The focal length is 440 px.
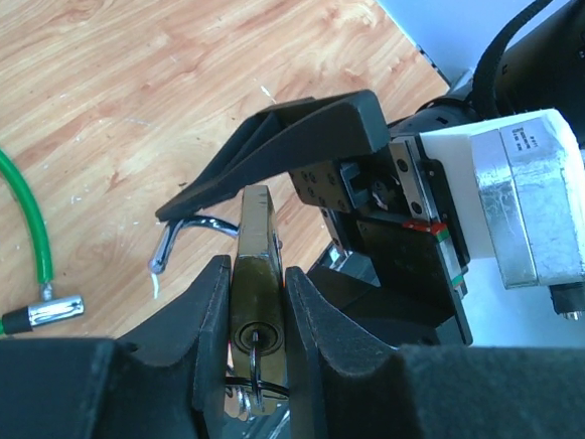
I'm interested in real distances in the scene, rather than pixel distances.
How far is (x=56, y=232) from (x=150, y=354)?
0.345 meters

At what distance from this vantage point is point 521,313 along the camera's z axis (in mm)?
636

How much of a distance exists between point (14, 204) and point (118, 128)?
0.119 m

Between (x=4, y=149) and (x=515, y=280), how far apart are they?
15.50 inches

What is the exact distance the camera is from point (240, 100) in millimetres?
496

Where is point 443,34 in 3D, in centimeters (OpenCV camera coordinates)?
(24.8, -30.6, 73.2)

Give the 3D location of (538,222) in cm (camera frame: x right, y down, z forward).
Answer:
(6.9, 0.1, 12.8)

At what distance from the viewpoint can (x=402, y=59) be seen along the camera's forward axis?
0.665 meters

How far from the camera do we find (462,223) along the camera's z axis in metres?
0.176

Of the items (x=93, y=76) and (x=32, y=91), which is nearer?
(x=32, y=91)

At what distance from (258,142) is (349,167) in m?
0.047

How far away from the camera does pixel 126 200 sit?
398mm

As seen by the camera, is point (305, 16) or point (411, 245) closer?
point (411, 245)

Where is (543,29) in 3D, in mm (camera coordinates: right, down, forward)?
(105, -80, 188)

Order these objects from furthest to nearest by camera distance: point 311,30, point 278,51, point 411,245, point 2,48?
point 311,30 → point 278,51 → point 2,48 → point 411,245

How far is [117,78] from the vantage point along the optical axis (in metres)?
0.427

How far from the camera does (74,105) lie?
1.303 ft

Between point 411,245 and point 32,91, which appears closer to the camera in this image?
point 411,245

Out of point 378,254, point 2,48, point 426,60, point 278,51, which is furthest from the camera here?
point 426,60

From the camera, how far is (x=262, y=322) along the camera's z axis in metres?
0.123

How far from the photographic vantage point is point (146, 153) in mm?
421

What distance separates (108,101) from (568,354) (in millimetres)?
450

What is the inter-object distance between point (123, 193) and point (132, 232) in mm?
38
